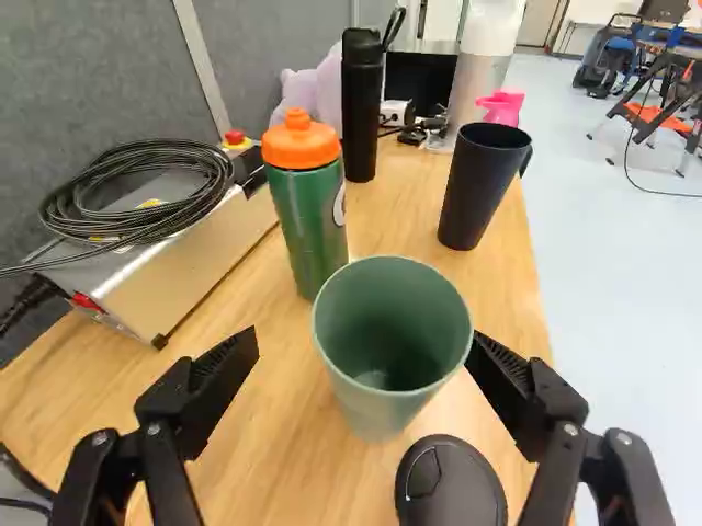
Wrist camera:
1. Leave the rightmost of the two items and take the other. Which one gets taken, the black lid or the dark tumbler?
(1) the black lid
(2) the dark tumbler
1
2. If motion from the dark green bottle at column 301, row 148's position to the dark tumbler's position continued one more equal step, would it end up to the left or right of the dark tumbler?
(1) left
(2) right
2
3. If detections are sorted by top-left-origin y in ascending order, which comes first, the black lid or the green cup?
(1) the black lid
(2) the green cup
1
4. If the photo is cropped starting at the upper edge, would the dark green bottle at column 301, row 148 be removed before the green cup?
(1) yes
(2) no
1
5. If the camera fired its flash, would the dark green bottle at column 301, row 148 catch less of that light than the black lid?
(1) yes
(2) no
2
